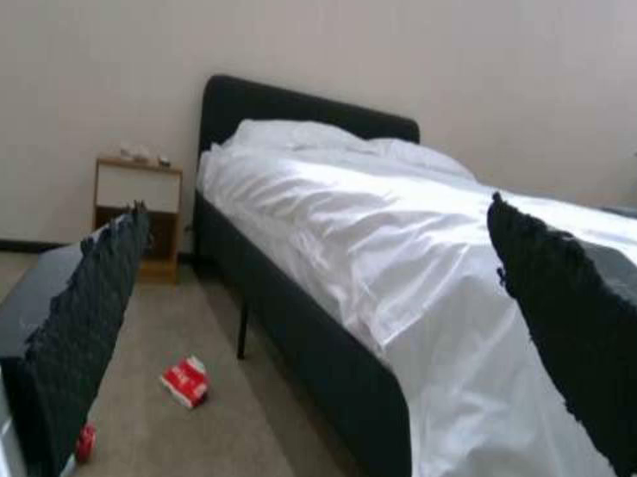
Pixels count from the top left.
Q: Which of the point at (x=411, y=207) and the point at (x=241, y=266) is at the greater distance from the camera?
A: point at (x=241, y=266)
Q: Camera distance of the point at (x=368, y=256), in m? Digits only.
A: 0.78
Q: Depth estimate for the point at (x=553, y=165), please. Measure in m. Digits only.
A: 3.65
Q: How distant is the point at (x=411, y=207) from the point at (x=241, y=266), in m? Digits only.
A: 0.88
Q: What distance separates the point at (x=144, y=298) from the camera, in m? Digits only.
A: 1.83
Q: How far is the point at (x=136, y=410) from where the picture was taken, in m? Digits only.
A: 1.14
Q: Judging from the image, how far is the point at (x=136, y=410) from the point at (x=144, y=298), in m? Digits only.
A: 0.76
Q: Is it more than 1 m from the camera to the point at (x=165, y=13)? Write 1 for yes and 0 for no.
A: 1
